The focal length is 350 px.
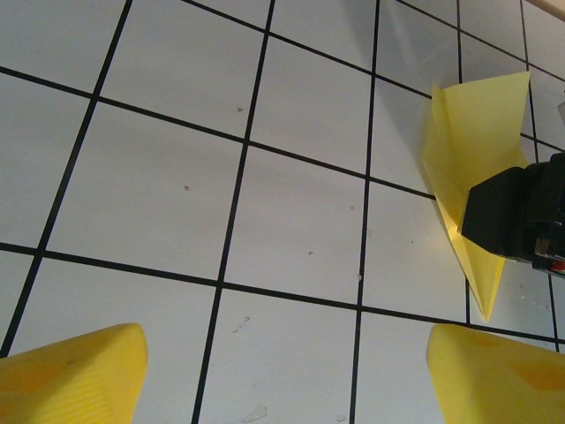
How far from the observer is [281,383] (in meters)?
0.213

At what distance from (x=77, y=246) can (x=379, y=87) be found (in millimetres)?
262

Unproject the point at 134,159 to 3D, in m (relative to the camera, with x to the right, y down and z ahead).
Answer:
(-0.091, -0.034, 0.217)

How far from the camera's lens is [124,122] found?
0.722 ft

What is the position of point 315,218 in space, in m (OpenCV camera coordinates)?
(0.025, 0.003, 0.250)

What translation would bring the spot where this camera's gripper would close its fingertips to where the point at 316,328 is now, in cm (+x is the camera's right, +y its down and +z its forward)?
(2.2, 4.1, 13.6)

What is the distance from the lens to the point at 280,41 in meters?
0.279

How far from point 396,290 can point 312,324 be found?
0.239ft

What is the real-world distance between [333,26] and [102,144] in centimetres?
21.6

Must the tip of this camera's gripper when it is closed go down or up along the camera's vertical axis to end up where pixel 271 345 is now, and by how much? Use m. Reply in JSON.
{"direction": "down", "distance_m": 0.048}

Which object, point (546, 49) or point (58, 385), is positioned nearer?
point (58, 385)

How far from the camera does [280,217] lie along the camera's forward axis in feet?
0.790

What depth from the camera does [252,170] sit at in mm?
242

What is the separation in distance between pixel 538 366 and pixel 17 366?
10.7 centimetres

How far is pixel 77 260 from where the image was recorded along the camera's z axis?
0.630 feet

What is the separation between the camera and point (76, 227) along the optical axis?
196 millimetres

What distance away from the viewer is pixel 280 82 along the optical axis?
26.9 cm

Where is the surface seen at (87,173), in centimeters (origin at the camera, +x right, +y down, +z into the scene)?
(-11.4, -2.4, 20.5)

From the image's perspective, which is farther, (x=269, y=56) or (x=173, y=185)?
(x=269, y=56)

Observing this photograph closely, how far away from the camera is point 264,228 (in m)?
0.235

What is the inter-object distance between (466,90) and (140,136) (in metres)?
0.284

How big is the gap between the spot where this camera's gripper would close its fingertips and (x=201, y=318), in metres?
0.126

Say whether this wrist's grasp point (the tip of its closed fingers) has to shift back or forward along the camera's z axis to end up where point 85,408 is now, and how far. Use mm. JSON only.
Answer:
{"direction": "back", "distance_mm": 27}

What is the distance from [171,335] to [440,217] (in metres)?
0.227

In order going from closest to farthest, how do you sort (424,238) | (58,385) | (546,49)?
(58,385)
(424,238)
(546,49)

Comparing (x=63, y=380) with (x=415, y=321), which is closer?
(x=63, y=380)

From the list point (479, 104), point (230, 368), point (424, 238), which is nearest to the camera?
point (230, 368)
